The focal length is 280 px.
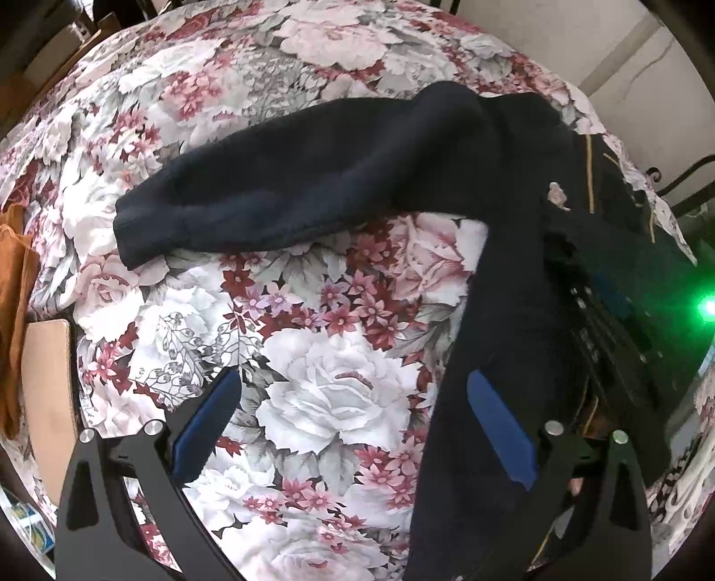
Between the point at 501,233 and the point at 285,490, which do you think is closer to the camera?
the point at 285,490

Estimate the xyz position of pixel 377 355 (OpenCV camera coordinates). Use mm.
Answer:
(15, 37, 163)

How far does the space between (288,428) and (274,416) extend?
12 millimetres

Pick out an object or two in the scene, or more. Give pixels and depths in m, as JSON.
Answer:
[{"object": "bedspread", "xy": [330, 393], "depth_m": 0.158}, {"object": "floral cloth", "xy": [312, 380], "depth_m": 0.158}, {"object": "cardigan", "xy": [339, 178], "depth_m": 0.152}]

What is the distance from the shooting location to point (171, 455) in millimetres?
55

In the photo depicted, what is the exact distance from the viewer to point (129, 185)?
0.144 m

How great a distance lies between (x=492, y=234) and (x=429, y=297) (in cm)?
6.5

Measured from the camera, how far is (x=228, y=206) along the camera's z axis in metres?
0.154

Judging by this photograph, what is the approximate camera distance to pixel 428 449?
0.149m

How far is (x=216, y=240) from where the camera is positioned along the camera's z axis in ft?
0.497

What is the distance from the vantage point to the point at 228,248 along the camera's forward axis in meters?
0.154

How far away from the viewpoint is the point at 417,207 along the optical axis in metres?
0.172

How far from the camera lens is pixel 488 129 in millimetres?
168

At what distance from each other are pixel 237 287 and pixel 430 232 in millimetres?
129

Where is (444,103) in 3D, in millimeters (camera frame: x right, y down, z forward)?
(66, -138, 157)

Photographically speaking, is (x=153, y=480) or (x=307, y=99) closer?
(x=153, y=480)
